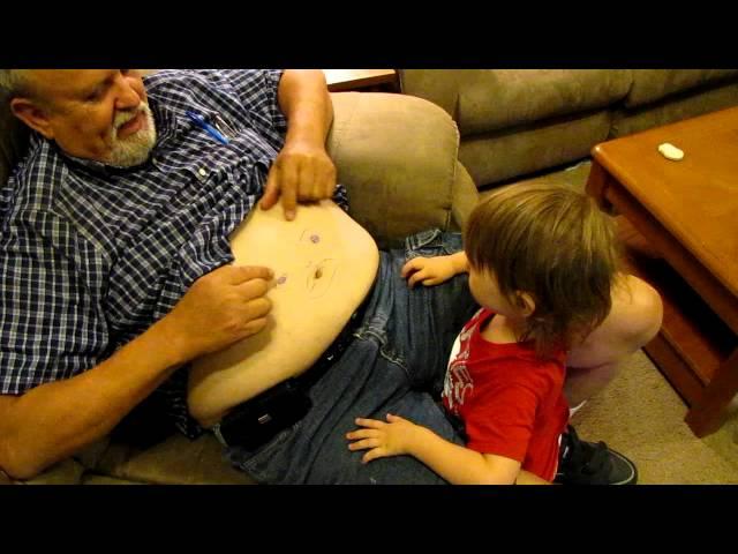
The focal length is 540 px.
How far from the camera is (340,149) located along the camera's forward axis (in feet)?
3.71

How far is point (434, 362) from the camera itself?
1021 millimetres

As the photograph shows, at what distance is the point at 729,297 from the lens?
1.11 m

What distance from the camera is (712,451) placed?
4.30 feet

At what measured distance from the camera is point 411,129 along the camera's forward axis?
3.74ft

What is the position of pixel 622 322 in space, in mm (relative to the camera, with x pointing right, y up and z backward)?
(408, -73, -865)

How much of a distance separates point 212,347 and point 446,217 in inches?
22.5

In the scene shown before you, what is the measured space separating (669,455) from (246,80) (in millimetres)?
1322

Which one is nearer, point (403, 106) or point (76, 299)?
point (76, 299)

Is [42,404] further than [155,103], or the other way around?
[155,103]

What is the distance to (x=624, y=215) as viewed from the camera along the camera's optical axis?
138 cm

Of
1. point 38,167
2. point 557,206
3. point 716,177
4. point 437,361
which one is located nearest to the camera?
point 557,206

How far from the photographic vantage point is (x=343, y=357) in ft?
3.14

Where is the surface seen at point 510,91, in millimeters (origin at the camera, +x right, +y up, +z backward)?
(431, 565, -1640)

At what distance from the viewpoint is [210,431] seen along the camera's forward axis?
97 centimetres

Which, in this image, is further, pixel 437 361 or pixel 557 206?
pixel 437 361

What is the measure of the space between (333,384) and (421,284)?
267 mm

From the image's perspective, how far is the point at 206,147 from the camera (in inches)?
40.2

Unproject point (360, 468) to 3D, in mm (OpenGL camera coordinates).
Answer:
(-13, -297, -834)

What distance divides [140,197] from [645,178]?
3.65 ft

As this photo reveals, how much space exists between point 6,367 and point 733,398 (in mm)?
1442

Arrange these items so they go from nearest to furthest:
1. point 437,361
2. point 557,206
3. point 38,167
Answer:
point 557,206 < point 38,167 < point 437,361

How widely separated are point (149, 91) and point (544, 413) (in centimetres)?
93
